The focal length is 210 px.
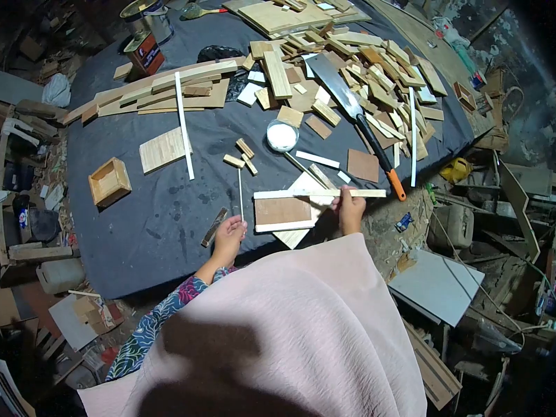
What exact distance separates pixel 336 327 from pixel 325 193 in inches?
13.84

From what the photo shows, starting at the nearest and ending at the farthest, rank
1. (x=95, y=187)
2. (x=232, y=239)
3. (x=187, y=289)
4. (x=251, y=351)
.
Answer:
1. (x=251, y=351)
2. (x=187, y=289)
3. (x=232, y=239)
4. (x=95, y=187)

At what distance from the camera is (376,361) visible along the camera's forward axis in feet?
0.496

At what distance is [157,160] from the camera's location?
1.806 ft

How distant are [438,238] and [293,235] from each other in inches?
54.02

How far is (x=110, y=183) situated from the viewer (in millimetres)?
526

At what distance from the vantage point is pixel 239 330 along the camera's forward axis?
0.203 metres

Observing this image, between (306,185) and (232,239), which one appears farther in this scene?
(306,185)

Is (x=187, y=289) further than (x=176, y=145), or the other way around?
(x=176, y=145)

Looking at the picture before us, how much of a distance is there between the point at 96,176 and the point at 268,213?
0.560 m

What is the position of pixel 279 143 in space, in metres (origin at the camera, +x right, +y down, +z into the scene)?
(0.007, -0.177, 0.565)

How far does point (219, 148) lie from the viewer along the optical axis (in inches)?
23.10

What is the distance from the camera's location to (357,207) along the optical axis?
0.453 metres

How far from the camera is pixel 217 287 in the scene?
0.819 ft

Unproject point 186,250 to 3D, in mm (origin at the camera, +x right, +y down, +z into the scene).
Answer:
(-250, 115, 542)

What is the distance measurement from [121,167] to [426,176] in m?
1.944

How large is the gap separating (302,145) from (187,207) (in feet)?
1.235

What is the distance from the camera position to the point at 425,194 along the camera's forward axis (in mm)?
1449

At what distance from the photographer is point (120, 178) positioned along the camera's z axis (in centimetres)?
49.8

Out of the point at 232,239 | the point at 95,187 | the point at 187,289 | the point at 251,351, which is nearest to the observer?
the point at 251,351

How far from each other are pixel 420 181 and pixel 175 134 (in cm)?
174.4

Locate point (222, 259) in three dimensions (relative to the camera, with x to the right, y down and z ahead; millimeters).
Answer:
(-113, 105, 419)
